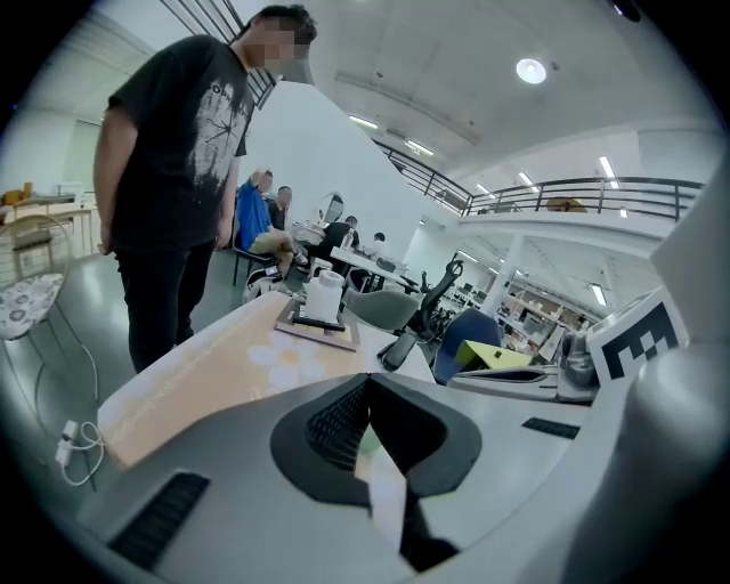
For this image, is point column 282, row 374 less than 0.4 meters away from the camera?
Yes
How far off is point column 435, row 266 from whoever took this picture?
5.30 meters
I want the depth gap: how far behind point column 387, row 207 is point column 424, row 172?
1.12 meters
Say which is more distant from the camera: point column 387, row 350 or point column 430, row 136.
Point column 430, row 136
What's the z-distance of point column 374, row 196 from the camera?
2.95 meters
